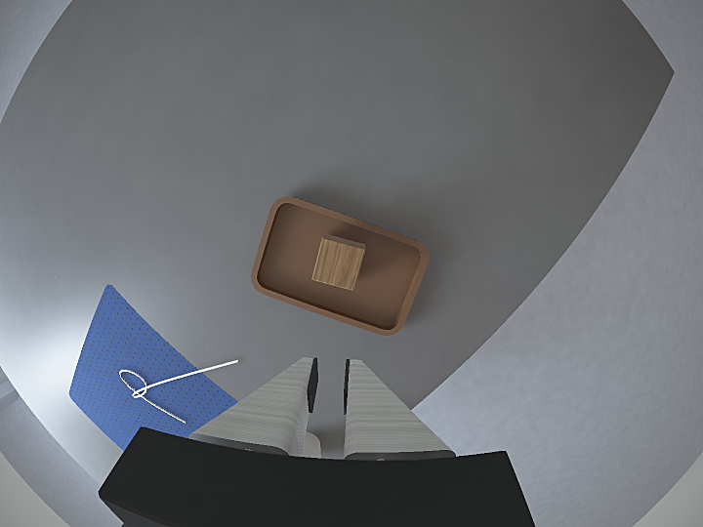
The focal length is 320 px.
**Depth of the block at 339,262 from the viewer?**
33.3 centimetres

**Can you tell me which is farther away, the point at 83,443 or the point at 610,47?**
The point at 83,443

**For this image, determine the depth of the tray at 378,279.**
38.4 centimetres

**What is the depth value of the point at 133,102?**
34.9 centimetres

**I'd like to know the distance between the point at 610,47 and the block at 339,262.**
57.4 centimetres

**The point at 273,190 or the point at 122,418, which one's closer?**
The point at 273,190

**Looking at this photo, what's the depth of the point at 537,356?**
125.5 centimetres

